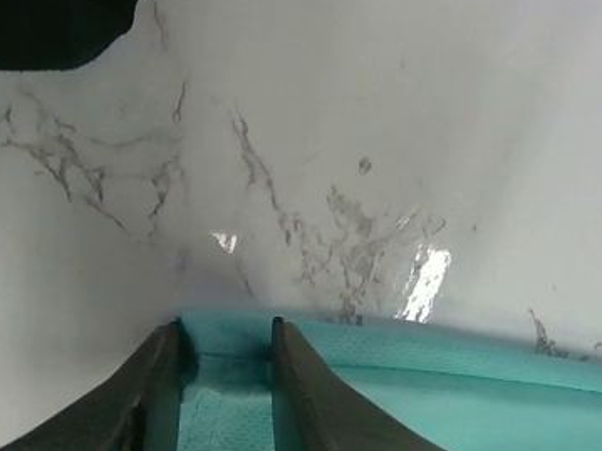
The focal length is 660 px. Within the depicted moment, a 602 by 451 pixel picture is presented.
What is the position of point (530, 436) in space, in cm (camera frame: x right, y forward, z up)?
(6.5, 19.1, -6.0)

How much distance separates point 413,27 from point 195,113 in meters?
0.05

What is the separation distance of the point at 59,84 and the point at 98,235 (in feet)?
0.10

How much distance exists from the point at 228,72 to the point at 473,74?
0.06 metres

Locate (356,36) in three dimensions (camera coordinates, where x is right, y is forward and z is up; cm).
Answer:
(1.2, 14.7, 4.1)

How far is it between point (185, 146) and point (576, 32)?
0.10 meters

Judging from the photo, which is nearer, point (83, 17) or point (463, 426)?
point (83, 17)

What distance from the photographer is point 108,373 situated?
145mm

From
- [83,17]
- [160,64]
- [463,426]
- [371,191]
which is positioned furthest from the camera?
[463,426]

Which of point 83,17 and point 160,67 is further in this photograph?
point 160,67

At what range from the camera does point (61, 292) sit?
0.14 meters

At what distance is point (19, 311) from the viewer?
5.28 inches

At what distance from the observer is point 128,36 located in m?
0.13

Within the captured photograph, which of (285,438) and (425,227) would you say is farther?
(425,227)

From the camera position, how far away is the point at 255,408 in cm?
15.6

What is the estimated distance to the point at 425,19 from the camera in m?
0.15

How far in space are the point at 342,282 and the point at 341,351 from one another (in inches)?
0.67

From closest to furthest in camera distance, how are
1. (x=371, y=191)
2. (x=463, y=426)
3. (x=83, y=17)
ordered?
(x=83, y=17) < (x=371, y=191) < (x=463, y=426)

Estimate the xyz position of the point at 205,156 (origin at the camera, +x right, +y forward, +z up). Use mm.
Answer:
(-21, 141, 15)

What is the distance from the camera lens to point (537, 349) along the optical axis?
0.19m

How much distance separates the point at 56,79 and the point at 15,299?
0.05 metres

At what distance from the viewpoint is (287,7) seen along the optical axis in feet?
0.46

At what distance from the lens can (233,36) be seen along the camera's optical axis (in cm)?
13.7
